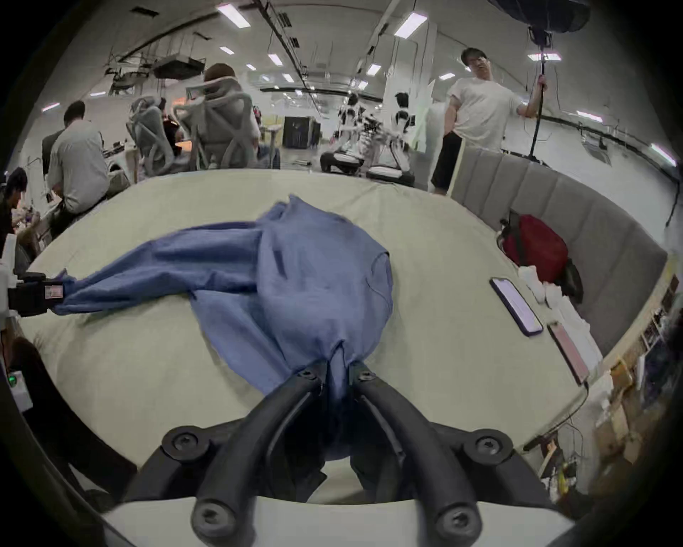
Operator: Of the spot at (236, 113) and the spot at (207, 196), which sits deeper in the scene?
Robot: The spot at (236, 113) is the farther one.
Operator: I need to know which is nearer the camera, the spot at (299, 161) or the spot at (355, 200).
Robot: Closer: the spot at (355, 200)
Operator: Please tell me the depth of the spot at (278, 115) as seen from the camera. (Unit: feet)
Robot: 16.5 ft from the camera.
